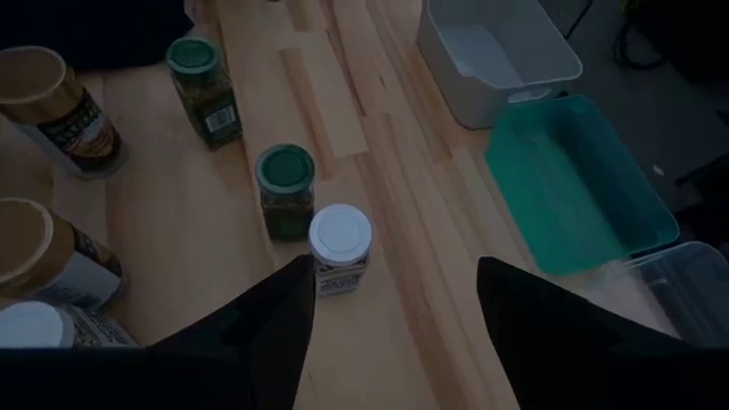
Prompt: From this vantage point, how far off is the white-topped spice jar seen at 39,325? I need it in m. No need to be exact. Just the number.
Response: 0.21

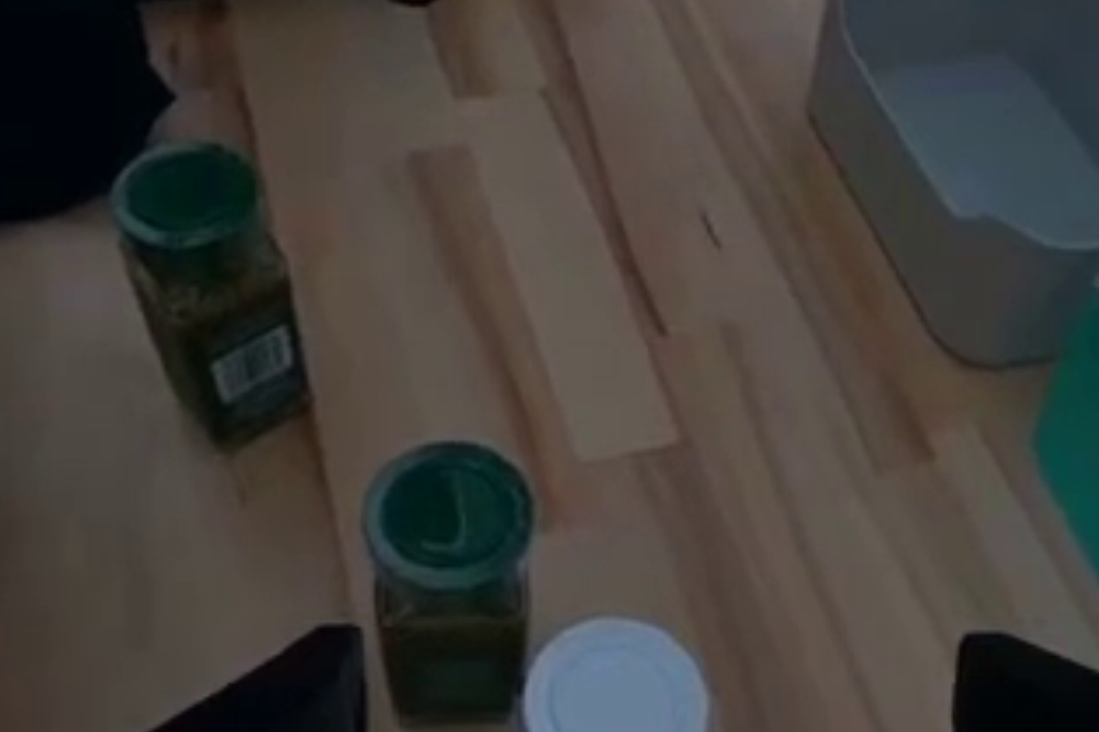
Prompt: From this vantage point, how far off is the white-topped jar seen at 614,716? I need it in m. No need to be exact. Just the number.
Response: 0.27

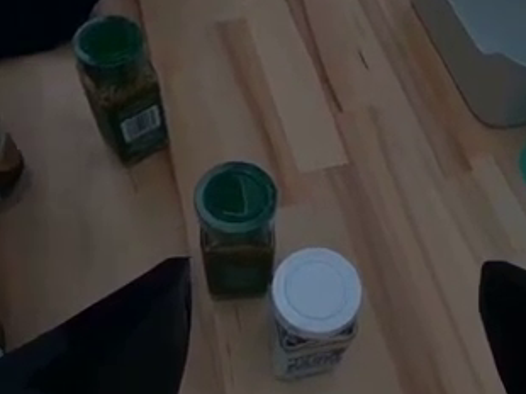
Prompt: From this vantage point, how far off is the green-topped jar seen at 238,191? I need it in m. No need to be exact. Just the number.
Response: 0.30

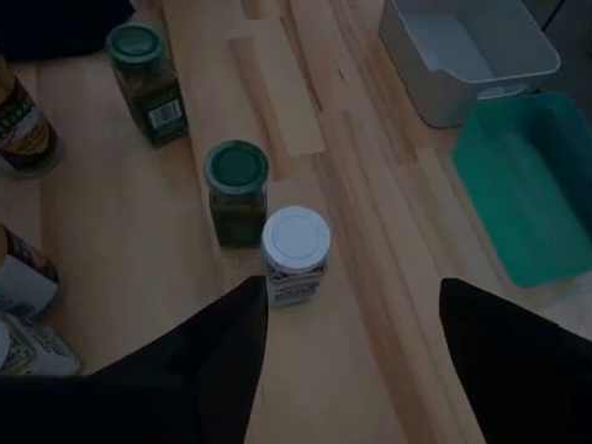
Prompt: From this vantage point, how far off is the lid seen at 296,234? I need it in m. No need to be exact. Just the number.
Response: 0.26

